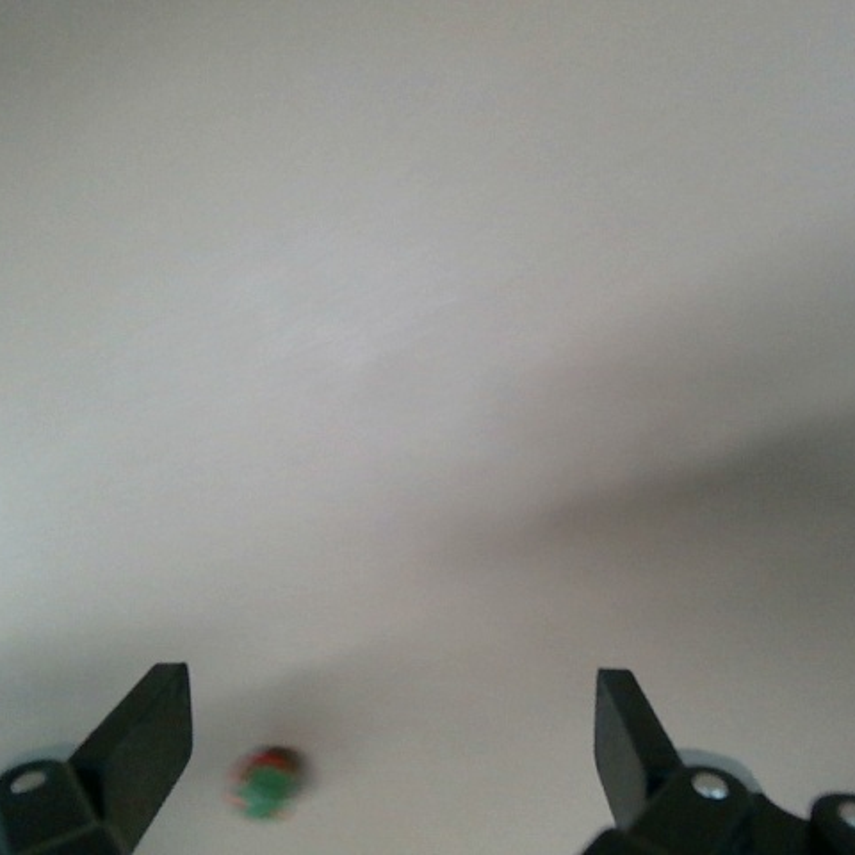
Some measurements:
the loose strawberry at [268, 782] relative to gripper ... left by 8cm, down by 15cm and forward by 19cm
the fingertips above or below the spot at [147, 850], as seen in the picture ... above
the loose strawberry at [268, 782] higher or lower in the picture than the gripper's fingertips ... lower
